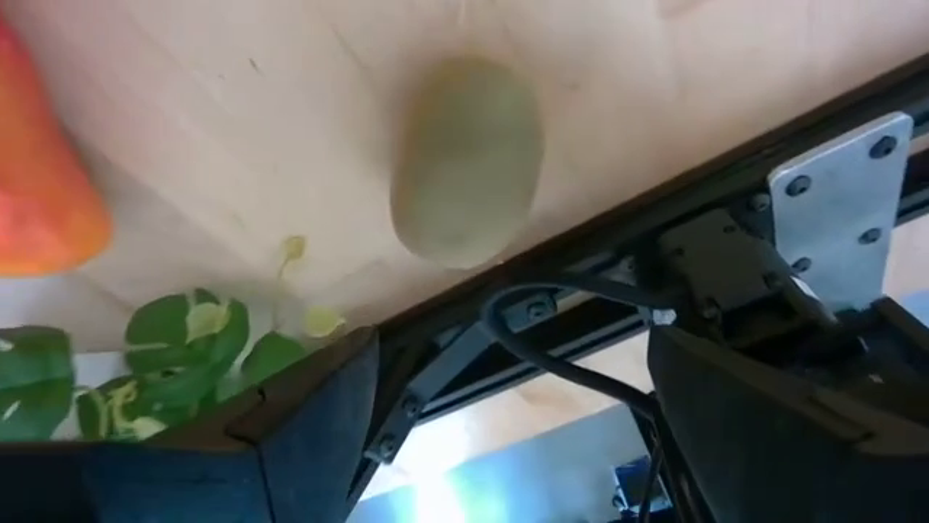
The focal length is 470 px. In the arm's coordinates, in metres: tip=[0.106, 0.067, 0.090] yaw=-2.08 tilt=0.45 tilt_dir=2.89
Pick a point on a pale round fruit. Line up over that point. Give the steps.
Pale round fruit: pixel (466, 176)
Where the gripper would land: (479, 196)
Error right in the image ≈ -0.004 m
Error up in the image ≈ 0.005 m
Image right, in the arm's axes = (cos(yaw), sin(yaw)) = (cos(-2.08), sin(-2.08)) = (-0.487, -0.873)
Image up, in the arm's axes = (-sin(yaw), cos(yaw)) = (0.873, -0.487)
Move = error right · image right + error up · image up = -0.004 · (-0.487, -0.873) + 0.005 · (0.873, -0.487) = (0.006, 0.001) m
New position = tip + move = (0.106, 0.067) + (0.006, 0.001) = (0.112, 0.068) m
Length of the move = √(0.006² + 0.001²) = 0.006 m
Lined up to begin with (within 0.02 m)? 0.006 < 0.02, so yes
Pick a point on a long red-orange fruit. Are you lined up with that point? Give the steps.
Long red-orange fruit: pixel (55, 230)
Where the gripper would land: (479, 196)
Error right in the image ≈ -0.133 m
Error up in the image ≈ -0.006 m
Image right, in the arm's axes = (cos(yaw), sin(yaw)) = (cos(-2.08), sin(-2.08)) = (-0.487, -0.873)
Image up, in the arm's axes = (-sin(yaw), cos(yaw)) = (0.873, -0.487)
Move = error right · image right + error up · image up = -0.133 · (-0.487, -0.873) + (-0.006) · (0.873, -0.487) = (0.060, 0.119) m
New position = tip + move = (0.106, 0.067) + (0.060, 0.119) = (0.166, 0.186) m
Length of the move = √(0.060² + 0.119²) = 0.133 m
Lined up (within 0.02 m)? 0.133 ≥ 0.02, so no
